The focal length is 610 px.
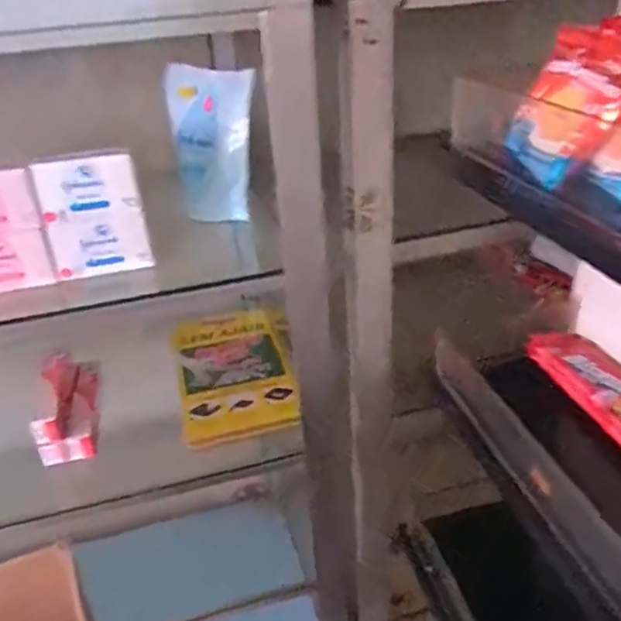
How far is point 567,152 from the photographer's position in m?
0.365

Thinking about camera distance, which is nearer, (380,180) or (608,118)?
(608,118)

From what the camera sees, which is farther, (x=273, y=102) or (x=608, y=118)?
(x=273, y=102)

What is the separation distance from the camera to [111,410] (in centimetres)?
89.7

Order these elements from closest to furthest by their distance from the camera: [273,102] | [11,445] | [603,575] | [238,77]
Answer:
1. [603,575]
2. [273,102]
3. [238,77]
4. [11,445]

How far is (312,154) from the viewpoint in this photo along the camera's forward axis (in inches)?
19.34

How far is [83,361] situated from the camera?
0.806 m

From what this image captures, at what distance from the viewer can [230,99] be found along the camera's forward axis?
2.124 ft

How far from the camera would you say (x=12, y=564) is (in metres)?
0.386

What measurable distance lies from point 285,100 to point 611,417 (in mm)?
349

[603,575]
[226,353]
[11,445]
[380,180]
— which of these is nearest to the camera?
[603,575]

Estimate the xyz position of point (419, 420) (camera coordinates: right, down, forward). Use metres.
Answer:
(0.129, 0.130, 0.721)

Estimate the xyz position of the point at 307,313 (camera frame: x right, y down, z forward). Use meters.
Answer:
(-0.003, 0.003, 0.584)

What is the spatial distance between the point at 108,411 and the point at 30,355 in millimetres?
179

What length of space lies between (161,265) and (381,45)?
0.833 meters

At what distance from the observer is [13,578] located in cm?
38.8

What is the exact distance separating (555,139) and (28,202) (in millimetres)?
416

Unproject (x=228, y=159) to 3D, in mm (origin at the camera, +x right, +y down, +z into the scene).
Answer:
(-90, -164, 660)

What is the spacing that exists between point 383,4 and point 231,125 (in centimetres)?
22.1

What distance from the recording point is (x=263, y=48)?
0.442m

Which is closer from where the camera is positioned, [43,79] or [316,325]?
[316,325]

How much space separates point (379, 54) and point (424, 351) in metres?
0.313

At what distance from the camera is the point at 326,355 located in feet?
2.026
